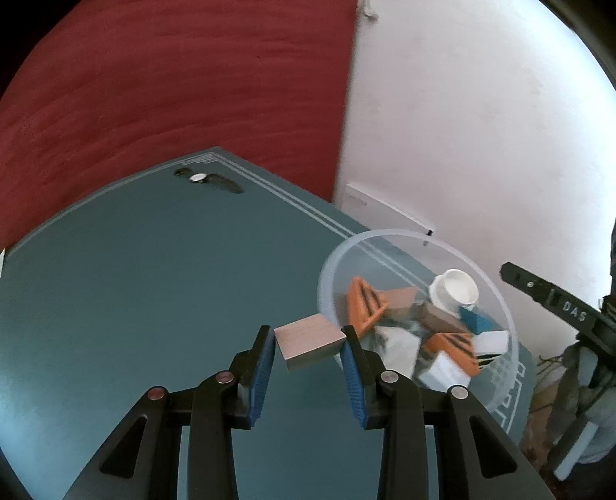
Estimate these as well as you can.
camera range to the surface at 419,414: 0.056 metres
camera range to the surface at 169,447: 0.048 metres
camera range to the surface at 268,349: 0.102 metres
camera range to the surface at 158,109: 0.351 metres
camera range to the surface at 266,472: 0.114 metres
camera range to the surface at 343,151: 0.880 metres
